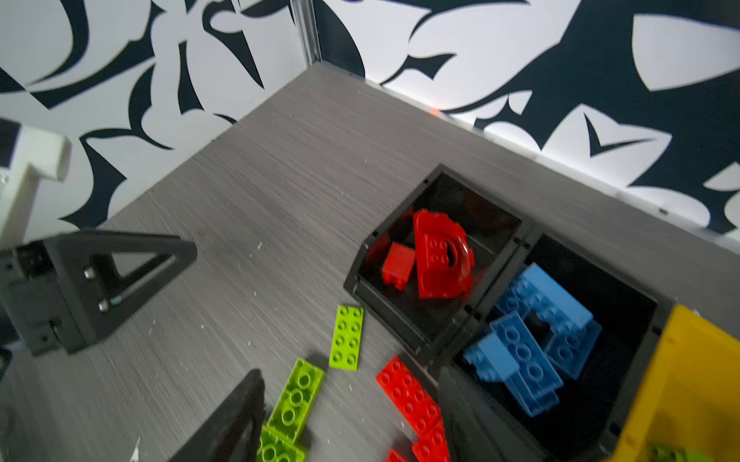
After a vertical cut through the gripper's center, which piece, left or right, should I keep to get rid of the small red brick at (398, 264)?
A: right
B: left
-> B
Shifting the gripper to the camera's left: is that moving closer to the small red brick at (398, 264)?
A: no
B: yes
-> A
